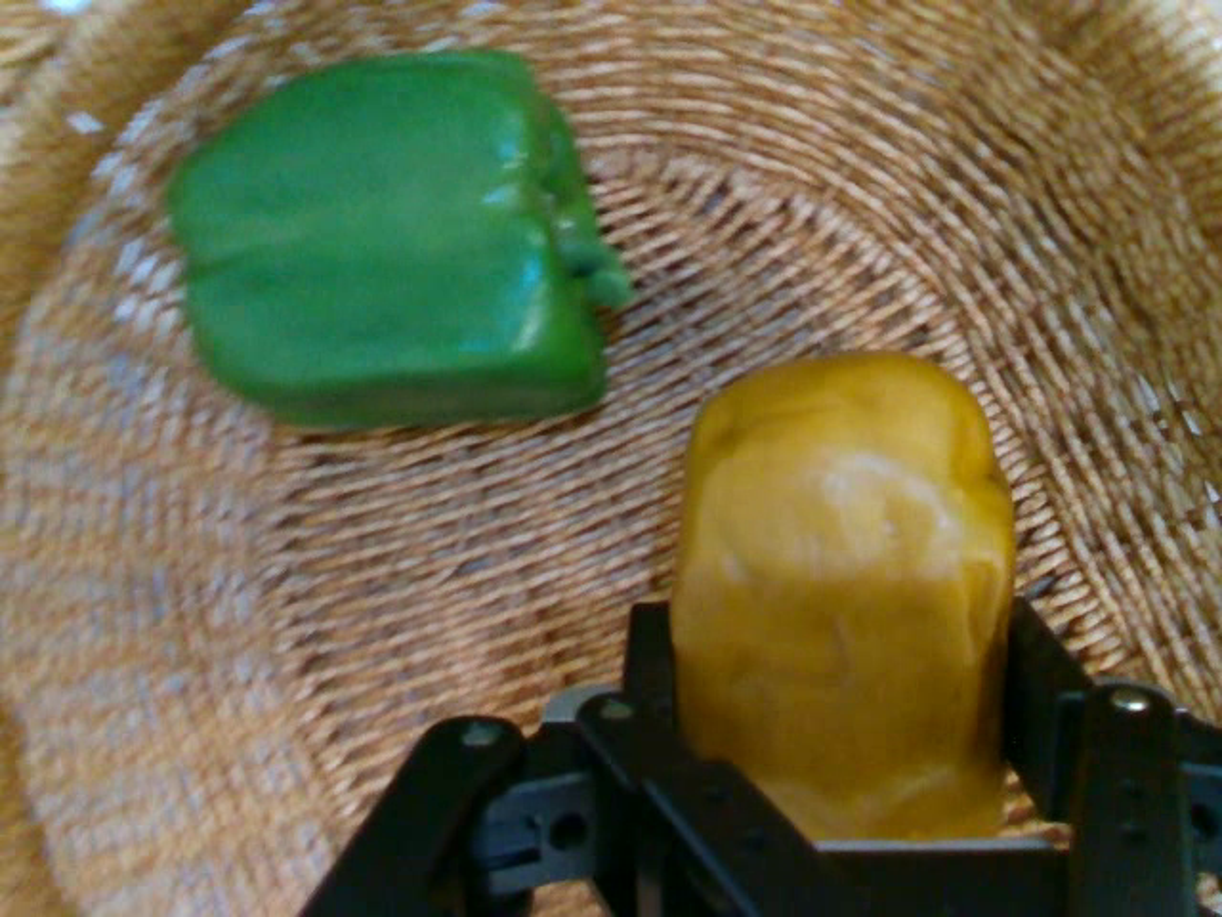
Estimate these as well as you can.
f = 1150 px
The breadth of the green bell pepper near <392, 237> is about 79 millimeters.
Taking depth into account, the yellow bell pepper near <841, 537> and the green bell pepper near <392, 237> are 98 millimeters apart.
